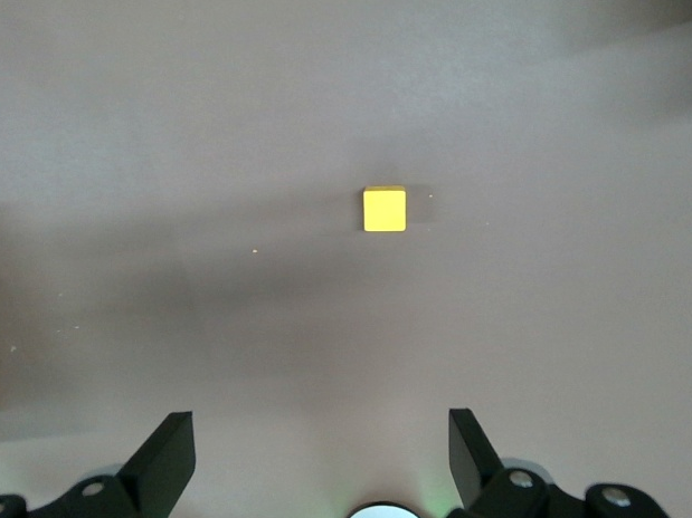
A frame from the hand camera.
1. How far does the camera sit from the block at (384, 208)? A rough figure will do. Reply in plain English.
The block at (384, 208) sits 0.52 m from the camera.
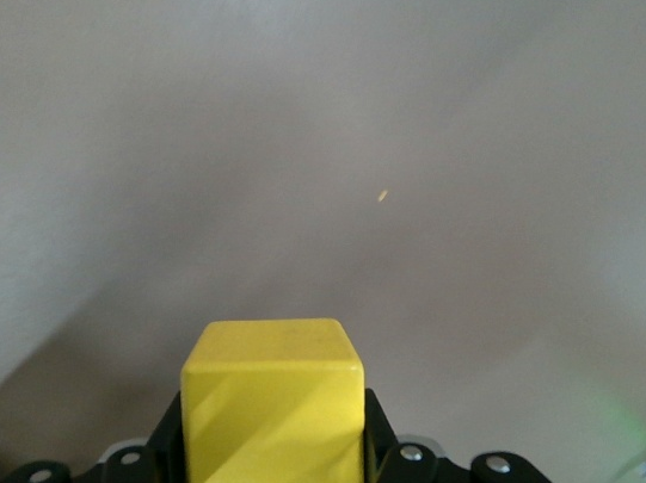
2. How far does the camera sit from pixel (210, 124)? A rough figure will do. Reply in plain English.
Pixel (210, 124) sits 0.32 m from the camera.
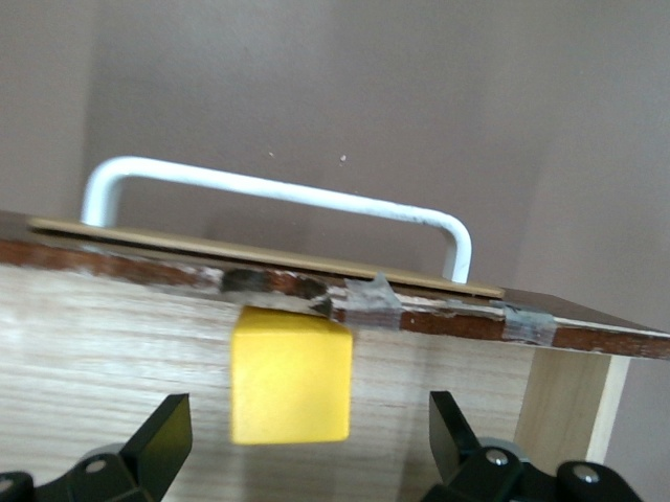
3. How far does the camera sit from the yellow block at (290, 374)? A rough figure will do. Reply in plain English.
The yellow block at (290, 374) sits 0.16 m from the camera.
